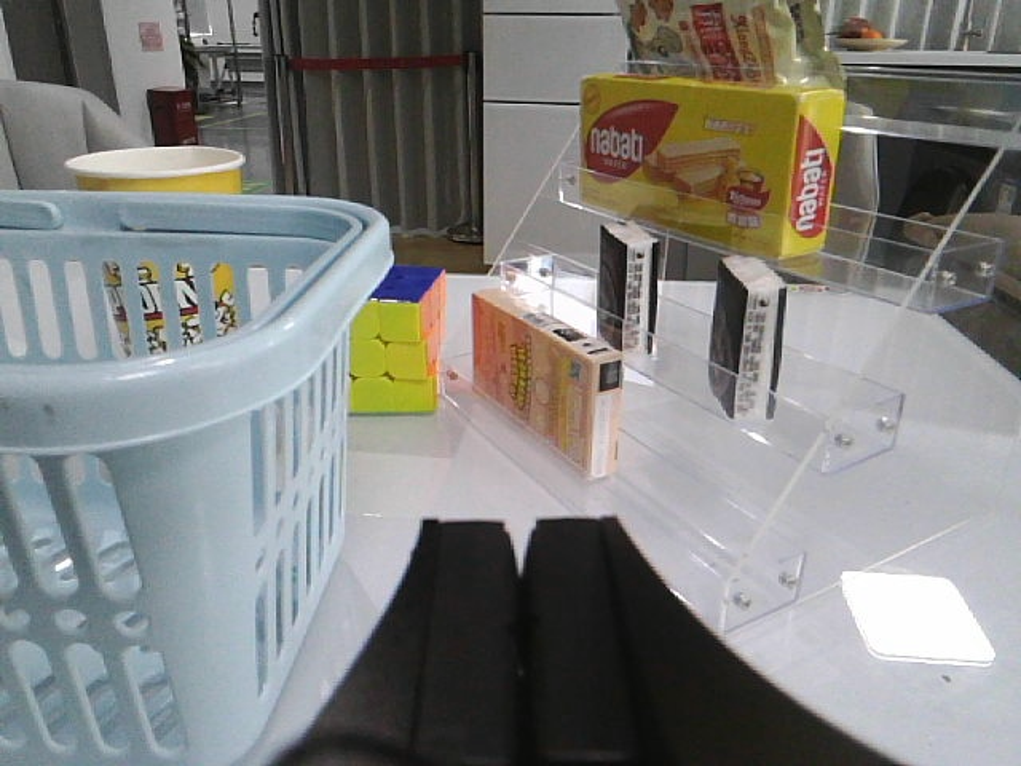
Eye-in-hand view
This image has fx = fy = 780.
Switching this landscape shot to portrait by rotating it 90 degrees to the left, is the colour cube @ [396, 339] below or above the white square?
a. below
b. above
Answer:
a. below
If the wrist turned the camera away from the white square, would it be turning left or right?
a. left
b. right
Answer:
a. left
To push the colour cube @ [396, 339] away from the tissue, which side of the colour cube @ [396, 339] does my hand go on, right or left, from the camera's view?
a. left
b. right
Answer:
b. right
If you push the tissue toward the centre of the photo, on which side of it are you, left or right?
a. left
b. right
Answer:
b. right
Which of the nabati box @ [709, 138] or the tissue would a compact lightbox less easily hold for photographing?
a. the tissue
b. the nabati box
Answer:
b. the nabati box
